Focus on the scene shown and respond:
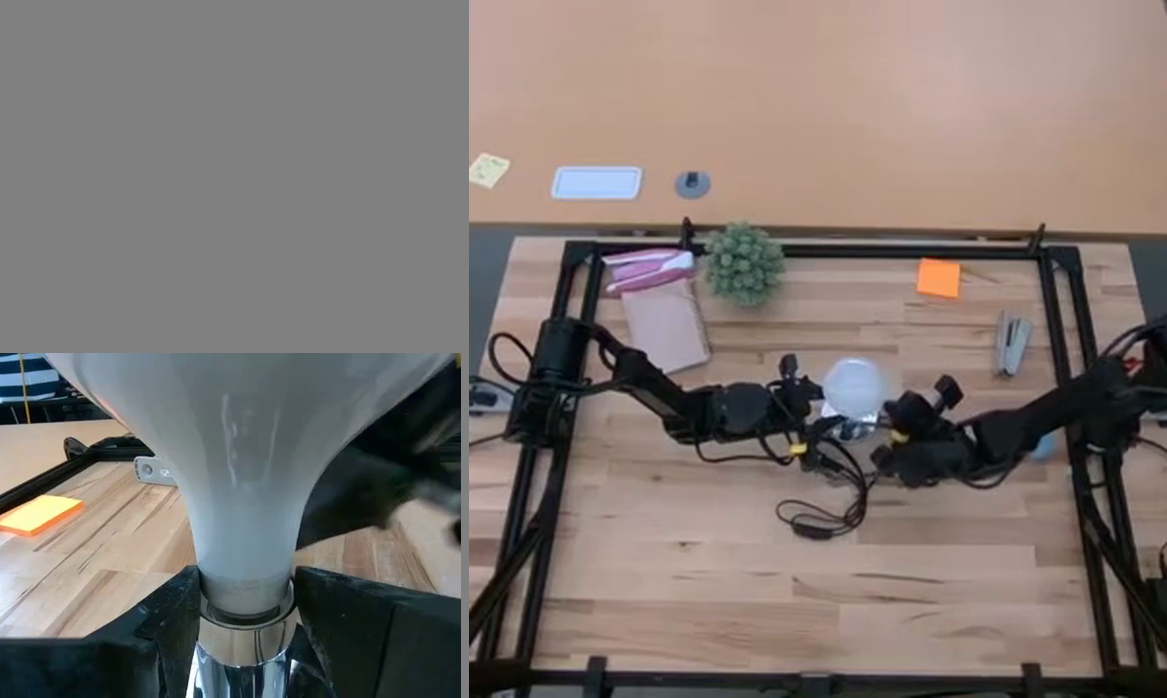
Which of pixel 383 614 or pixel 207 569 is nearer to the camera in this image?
pixel 383 614

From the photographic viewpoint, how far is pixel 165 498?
0.375 m

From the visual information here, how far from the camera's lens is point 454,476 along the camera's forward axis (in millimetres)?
138

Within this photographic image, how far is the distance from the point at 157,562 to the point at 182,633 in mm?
194

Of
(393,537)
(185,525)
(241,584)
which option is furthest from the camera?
(185,525)

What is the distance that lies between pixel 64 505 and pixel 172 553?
0.591 ft

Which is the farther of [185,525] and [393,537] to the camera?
[185,525]

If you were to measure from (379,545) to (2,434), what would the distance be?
97.4cm

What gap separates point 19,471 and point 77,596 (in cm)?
40.9

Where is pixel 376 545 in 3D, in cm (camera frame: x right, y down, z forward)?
(11.9, 1.6, 26.2)

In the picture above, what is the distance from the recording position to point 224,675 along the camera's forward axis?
105mm

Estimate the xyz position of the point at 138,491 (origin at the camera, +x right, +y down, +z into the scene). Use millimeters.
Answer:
(-120, -44, 399)

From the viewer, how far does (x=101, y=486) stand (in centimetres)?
42.2

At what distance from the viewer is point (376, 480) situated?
0.154 metres

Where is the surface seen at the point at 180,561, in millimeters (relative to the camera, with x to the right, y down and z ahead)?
(-42, 31, 262)

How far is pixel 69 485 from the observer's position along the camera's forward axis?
434 mm

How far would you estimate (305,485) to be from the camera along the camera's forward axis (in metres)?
0.076

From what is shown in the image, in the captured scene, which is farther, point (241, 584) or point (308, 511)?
point (308, 511)

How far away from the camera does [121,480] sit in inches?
17.25

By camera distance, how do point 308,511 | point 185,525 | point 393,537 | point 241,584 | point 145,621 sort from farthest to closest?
point 185,525
point 393,537
point 308,511
point 241,584
point 145,621

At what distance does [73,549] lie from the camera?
0.943 ft

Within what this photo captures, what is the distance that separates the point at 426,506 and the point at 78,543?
13.42 inches
